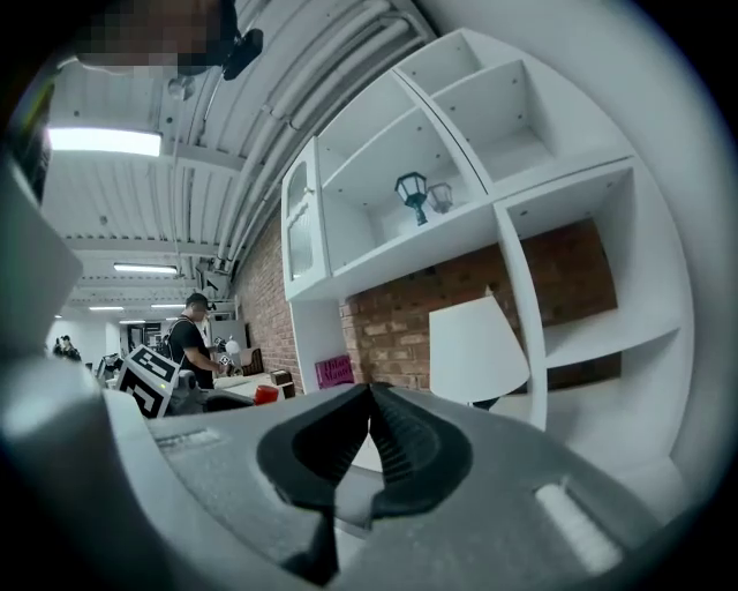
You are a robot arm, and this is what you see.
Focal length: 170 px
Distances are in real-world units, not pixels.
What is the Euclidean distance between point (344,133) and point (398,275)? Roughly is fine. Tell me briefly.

About 65 centimetres.

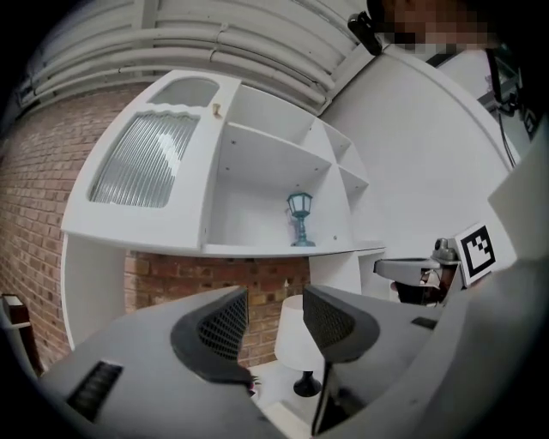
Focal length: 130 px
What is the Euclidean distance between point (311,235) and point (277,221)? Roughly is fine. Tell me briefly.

About 16 centimetres.

